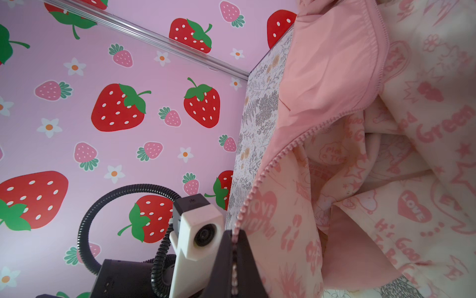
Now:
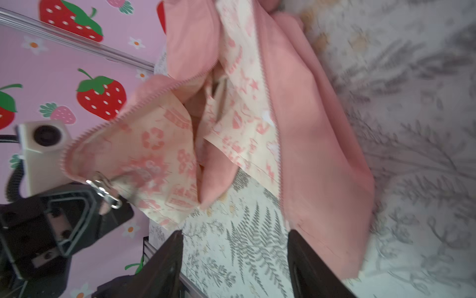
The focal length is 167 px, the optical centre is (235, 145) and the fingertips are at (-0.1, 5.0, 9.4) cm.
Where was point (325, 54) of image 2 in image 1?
out of view
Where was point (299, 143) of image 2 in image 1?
out of view
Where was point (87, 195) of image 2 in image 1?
out of view
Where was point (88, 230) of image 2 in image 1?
out of view
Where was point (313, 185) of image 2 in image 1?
out of view
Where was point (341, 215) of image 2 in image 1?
out of view
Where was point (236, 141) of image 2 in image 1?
[406, 239]
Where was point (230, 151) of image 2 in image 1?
[392, 249]
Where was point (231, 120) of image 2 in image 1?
[396, 200]
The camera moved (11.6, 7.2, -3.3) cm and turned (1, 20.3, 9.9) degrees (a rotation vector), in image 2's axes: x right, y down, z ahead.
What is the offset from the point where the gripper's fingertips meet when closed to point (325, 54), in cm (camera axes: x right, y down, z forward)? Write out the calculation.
Match in image 1: out of view, so can't triangulate
Estimated depth: about 17.1 cm
Right of the camera: about 9.2 cm
Down from the camera: about -8.8 cm
From the fingertips = (right, down, depth) - fingertips = (9.2, -8.8, 17.1) - (-0.1, 5.0, 9.4) = (9.3, -13.8, 7.7) cm
Between the fingers? no
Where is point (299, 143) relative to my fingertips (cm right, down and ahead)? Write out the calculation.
Match in image 1: out of view, so can't triangulate
Estimated depth: about 15.0 cm
Right of the camera = (x - centre x) * depth / focal length = (299 - 235) * 15.0 / 167 = 5.7 cm
Down from the camera = (y - centre y) * depth / focal length = (143 - 145) * 15.0 / 167 = -0.2 cm
From the fingertips = (right, down, depth) - fingertips = (5.7, -0.2, 15.0) - (-0.1, 5.0, 9.4) = (5.8, -5.2, 5.6) cm
Between the fingers? no
